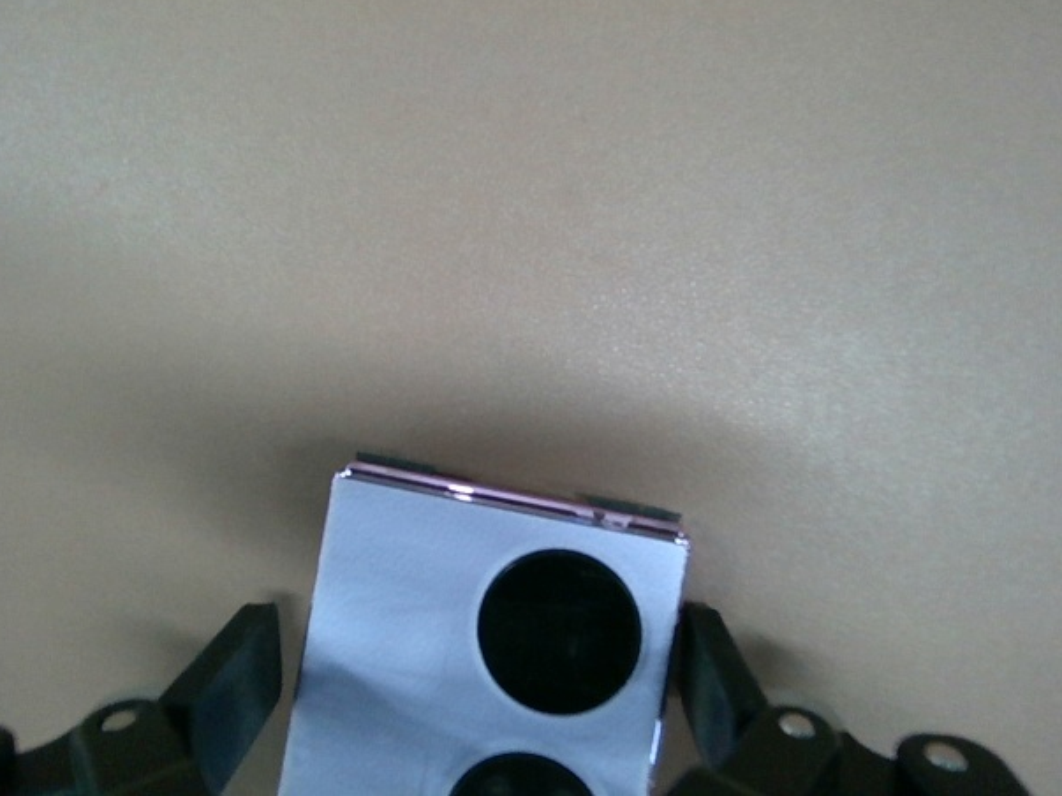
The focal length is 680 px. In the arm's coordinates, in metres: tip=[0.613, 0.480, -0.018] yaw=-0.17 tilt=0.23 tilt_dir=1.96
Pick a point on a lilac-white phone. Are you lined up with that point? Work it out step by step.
Lilac-white phone: at (501, 655)
Spot straight below the gripper: (486, 624)
Gap right in the picture ≈ 0.009 m
Gap up in the picture ≈ 0.003 m
Picture right, in the arm's axes = (cos(yaw), sin(yaw)) = (cos(-0.17), sin(-0.17)) = (0.986, -0.169)
Picture up, in the arm's axes = (-sin(yaw), cos(yaw)) = (0.169, 0.986)
Move = gap right × picture right + gap up × picture up = 0.009 × (0.986, -0.169) + 0.003 × (0.169, 0.986) = (0.009, 0.001) m
New position = tip + move = (0.613, 0.480) + (0.009, 0.001) = (0.622, 0.481) m
Length of the move = √(0.009² + 0.001²) = 0.009 m
Lined up (within 0.02 m)? 0.009 < 0.02, so yes
